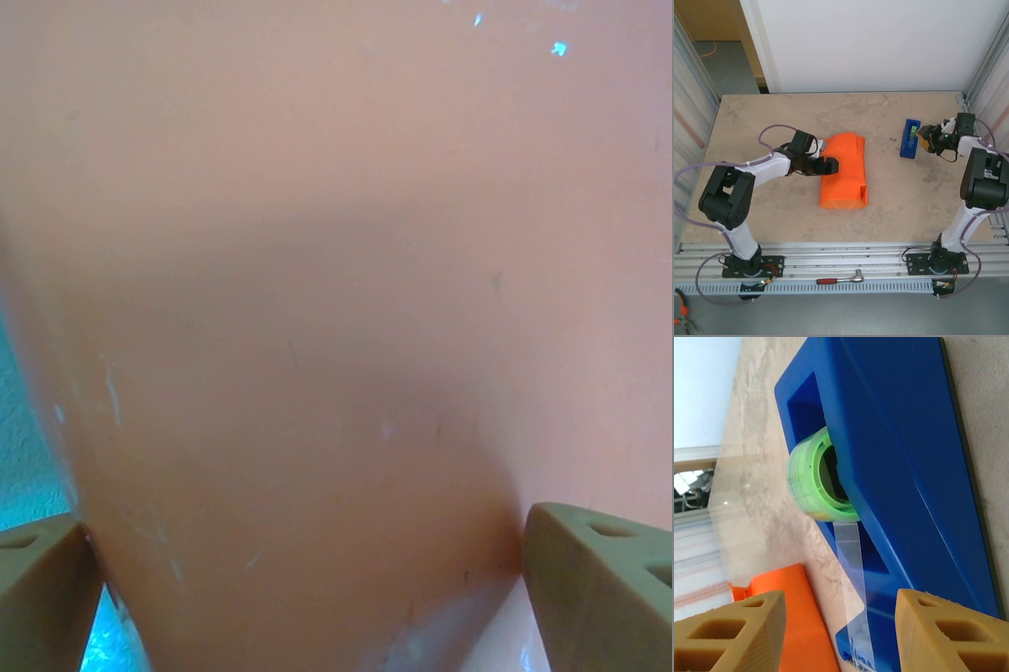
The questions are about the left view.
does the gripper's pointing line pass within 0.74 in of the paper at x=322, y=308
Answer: No.
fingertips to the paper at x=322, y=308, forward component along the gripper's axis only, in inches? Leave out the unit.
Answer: 0.6
